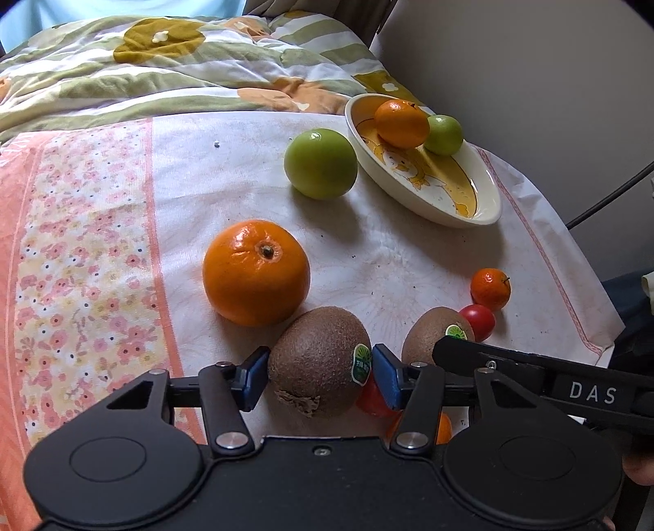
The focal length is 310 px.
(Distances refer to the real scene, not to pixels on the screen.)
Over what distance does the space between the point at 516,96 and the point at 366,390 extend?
104.0 centimetres

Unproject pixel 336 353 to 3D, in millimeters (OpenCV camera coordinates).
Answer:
(6, 31, 132)

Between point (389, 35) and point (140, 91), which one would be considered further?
point (389, 35)

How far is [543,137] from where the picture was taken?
2.175 ft

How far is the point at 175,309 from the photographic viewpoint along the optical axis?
161 millimetres

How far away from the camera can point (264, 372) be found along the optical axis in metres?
0.131

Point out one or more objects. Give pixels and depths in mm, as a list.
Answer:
- stickered kiwi (321,361): 129 mm
- green fruit (321,163): 204 mm
- white cloth (229,172): 222 mm
- large orange (256,271): 143 mm

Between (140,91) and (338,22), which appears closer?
(140,91)

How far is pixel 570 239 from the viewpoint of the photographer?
0.335 metres

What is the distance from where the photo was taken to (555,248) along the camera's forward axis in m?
0.361

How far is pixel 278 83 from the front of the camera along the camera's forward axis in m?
0.629

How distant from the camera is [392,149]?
308mm

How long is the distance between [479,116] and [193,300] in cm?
108.9

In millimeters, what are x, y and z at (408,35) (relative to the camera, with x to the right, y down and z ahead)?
(368, -1060, 941)

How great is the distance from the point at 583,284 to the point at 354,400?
414 millimetres

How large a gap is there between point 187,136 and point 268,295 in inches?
7.09

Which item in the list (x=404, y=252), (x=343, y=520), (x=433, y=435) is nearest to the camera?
(x=343, y=520)

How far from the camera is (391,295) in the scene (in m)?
0.221
